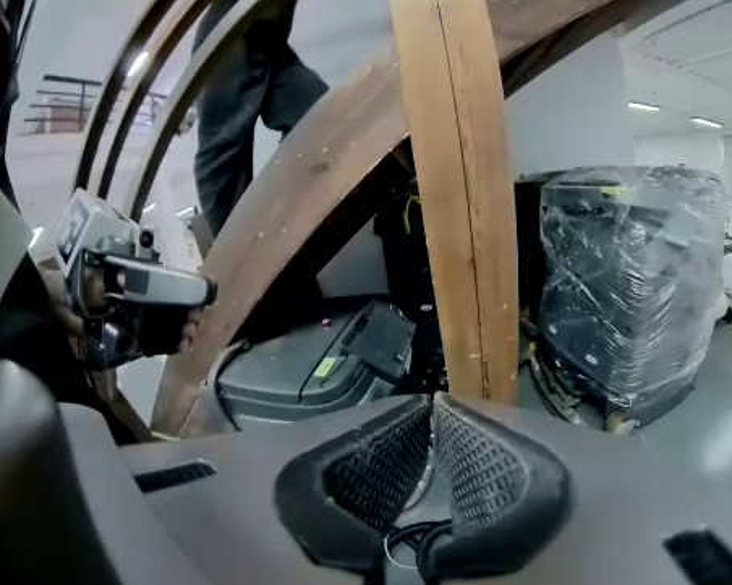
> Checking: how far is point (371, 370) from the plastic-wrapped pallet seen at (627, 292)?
The distance is about 797 millimetres.
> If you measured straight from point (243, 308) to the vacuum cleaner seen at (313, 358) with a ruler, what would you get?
Around 249 millimetres, point to point.
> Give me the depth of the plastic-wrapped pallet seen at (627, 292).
It's roughly 471 millimetres from the lens.
